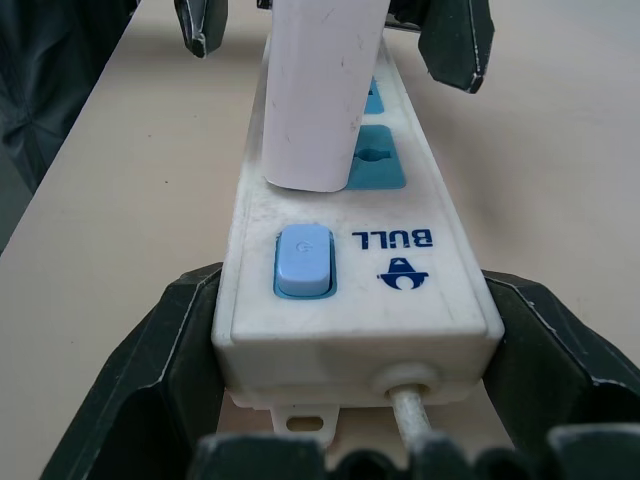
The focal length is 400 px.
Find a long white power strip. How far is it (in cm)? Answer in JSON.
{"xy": [405, 315], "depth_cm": 7.3}
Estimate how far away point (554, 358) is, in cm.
6.3
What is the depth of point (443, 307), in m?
0.075
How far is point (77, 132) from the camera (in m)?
0.181
